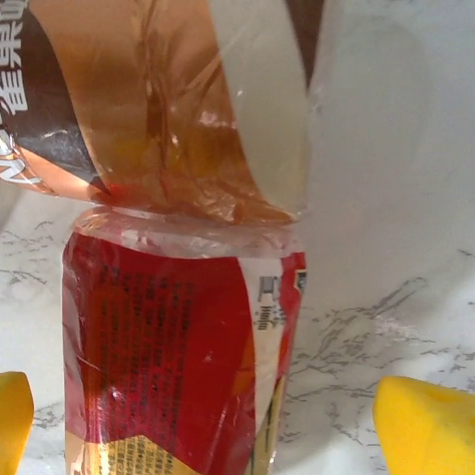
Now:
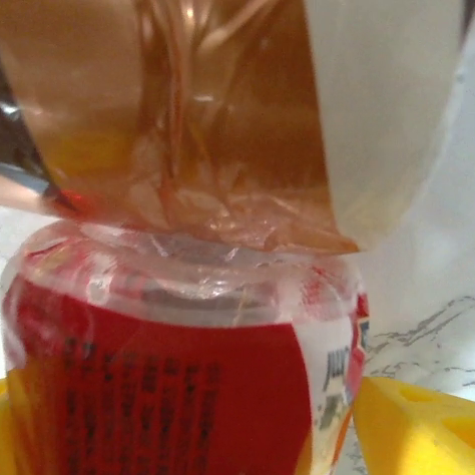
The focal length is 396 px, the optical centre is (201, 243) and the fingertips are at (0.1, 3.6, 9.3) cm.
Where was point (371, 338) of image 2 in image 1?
[341, 311]
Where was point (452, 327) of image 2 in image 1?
[408, 303]
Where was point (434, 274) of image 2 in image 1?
[390, 259]
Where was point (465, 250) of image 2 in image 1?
[414, 239]
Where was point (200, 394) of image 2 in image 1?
[181, 301]
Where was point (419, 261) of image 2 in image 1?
[376, 248]
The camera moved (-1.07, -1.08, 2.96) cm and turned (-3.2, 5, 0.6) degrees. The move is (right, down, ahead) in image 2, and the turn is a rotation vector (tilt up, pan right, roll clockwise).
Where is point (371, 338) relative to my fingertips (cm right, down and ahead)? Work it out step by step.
Match in image 1: (341, 311)
Lens distortion: small
Corrected for the turn = (341, 311) rotated by (3.2, -5, -0.6) degrees = (303, 286)
Disparity in x = 303 - 371 = -68 px
Pixels from centre = 303 - 201 = 102 px
Depth = (focal length * move right - pixels from centre * move ahead) / disparity = (396 * (-1.07) - 102 * 2.96) / (-68) = (-423.72 - 301.92) / (-68) = -725.64 / (-68) = 10.7 cm
Right of the camera = (x - centre x) * depth / focal length = (371 - 201) * 10.7 / 396 = 4.6 cm
Down from the camera = (y - centre y) * depth / focal length = (338 - 243) * 10.7 / 396 = 2.6 cm
Offset = (right, down, depth) - fingertips = (4.6, 2.6, 10.7) - (0.1, 3.6, 9.3) = (4.5, -1.0, 1.4) cm
Would the fingertips close on that exact spot? no
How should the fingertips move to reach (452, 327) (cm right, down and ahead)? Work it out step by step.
Match in image 1: (408, 303)
Lens distortion: small
Corrected for the turn = (408, 303) rotated by (3.2, -5, -0.6) degrees = (365, 277)
Disparity in x = 365 - 452 = -87 px
Pixels from centre = 365 - 201 = 164 px
Depth = (focal length * move right - pixels from centre * move ahead) / disparity = (396 * (-1.07) - 164 * 2.96) / (-87) = (-423.72 - 485.44) / (-87) = -909.16 / (-87) = 10.5 cm
Right of the camera = (x - centre x) * depth / focal length = (452 - 201) * 10.5 / 396 = 6.7 cm
Down from the camera = (y - centre y) * depth / focal length = (327 - 243) * 10.5 / 396 = 2.2 cm
Offset = (right, down, depth) - fingertips = (6.7, 2.2, 10.5) - (0.1, 3.6, 9.3) = (6.6, -1.4, 1.2) cm
Would the fingertips close on that exact spot? no
